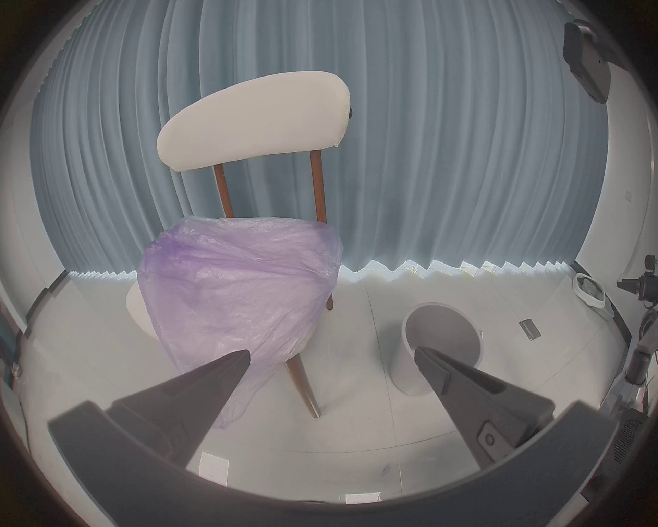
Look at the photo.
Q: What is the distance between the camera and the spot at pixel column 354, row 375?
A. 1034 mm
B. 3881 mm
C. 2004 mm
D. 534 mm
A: D
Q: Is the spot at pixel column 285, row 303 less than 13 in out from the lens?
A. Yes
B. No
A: A
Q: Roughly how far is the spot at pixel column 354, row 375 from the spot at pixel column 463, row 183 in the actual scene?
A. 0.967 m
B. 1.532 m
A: A
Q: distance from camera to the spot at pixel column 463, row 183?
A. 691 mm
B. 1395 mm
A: A
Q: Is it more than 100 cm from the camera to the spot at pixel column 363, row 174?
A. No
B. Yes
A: A
